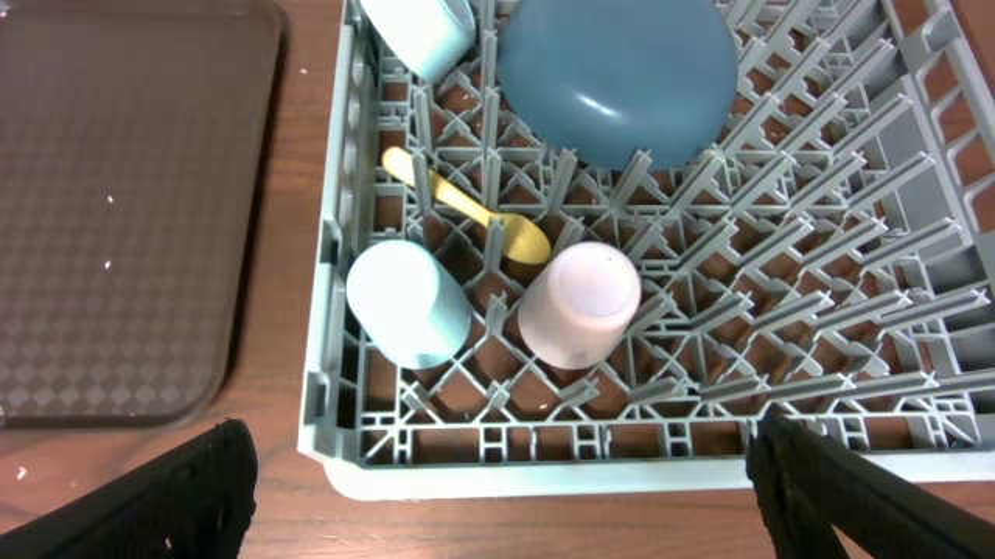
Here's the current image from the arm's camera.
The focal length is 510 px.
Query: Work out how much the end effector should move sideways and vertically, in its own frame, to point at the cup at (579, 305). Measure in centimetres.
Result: Right: 5 centimetres and down: 6 centimetres.
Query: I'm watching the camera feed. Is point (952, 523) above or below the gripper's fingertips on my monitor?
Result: Below.
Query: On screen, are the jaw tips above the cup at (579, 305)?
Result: No.
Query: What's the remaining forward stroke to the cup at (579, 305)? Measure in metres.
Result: 0.19 metres.
